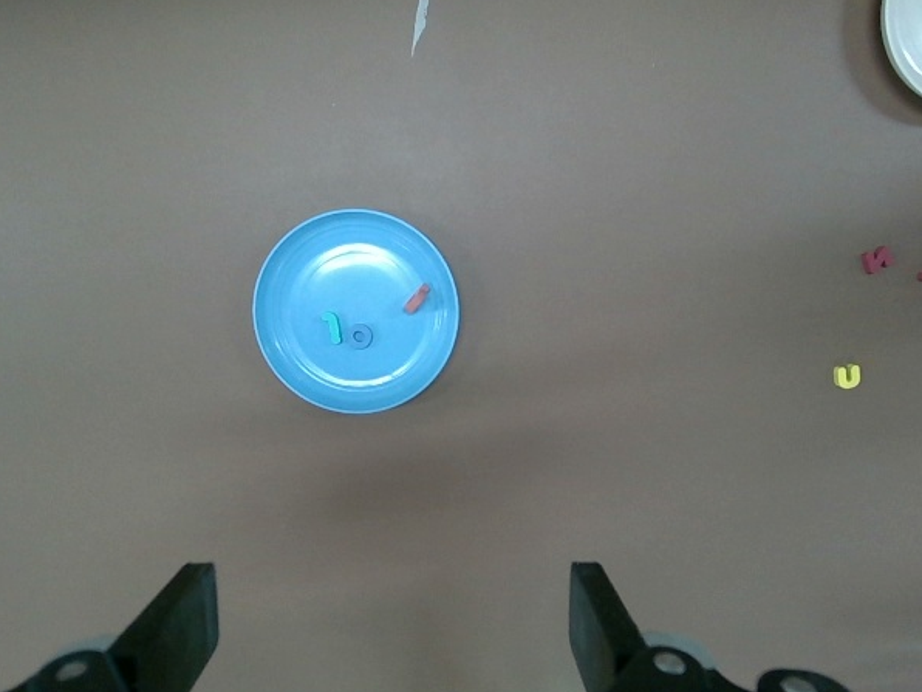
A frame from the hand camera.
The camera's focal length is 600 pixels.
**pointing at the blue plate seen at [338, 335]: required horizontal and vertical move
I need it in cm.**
8.4 cm to the left and 3.8 cm up to line up with the blue plate.

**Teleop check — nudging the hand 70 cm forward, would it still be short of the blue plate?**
No

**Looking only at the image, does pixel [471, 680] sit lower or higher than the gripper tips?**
Pixel [471, 680] is lower in the image.

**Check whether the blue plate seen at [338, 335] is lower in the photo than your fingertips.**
No.

